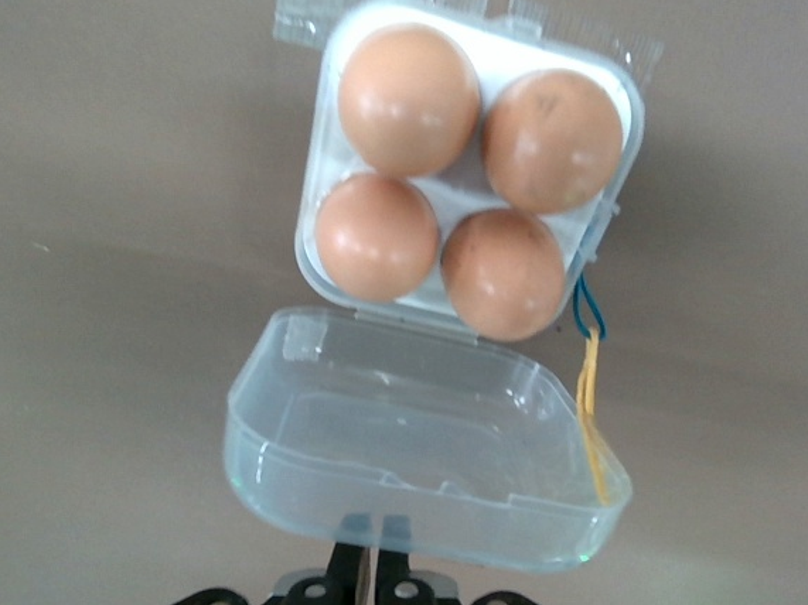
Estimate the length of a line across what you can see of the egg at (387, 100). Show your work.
True size ≈ 4.1 cm
Edges: (338, 100), (478, 100)
Apparent size = 478 − 338 = 140 px
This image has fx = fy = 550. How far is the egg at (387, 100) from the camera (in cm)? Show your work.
Distance = focal length × true size / apparent size = 550 × 4.1 / 140 = 16.1 cm
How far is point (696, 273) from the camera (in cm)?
24.0
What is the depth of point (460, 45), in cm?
16.2
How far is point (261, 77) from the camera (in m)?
0.197
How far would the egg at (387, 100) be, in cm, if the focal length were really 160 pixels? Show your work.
Distance = focal length × true size / apparent size = 160 × 4.1 / 140 = 4.7 cm
